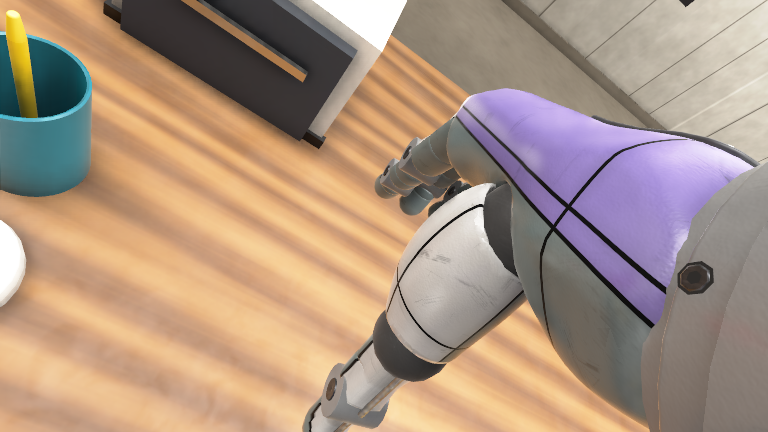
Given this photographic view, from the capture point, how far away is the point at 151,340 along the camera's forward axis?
0.335m

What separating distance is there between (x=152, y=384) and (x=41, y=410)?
0.067 metres

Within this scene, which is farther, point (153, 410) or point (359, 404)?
point (153, 410)

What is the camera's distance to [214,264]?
38.9cm

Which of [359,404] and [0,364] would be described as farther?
[0,364]

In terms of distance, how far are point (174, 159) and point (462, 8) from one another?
313.2 centimetres

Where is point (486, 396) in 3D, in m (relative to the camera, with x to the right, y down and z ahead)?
(0.120, 0.212, 0.487)

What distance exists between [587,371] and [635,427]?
693mm

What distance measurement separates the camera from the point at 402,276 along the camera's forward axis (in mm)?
102

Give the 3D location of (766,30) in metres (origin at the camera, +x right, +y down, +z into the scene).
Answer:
(3.042, -1.475, 3.301)

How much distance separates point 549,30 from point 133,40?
392.1cm

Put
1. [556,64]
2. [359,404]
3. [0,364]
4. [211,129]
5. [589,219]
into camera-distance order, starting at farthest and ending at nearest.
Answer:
[556,64]
[211,129]
[0,364]
[359,404]
[589,219]

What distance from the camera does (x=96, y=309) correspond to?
325 millimetres

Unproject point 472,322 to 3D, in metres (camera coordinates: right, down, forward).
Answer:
(0.020, 0.024, 0.095)

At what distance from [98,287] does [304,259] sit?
181 mm

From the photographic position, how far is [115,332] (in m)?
0.325

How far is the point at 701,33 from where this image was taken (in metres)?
3.424

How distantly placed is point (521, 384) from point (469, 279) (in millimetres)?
503

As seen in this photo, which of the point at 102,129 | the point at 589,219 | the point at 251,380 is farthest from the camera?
the point at 102,129

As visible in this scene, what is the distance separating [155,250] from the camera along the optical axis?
0.368 m

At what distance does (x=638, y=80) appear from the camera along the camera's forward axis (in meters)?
3.829

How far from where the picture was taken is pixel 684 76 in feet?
12.161

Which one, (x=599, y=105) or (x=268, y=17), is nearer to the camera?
(x=268, y=17)
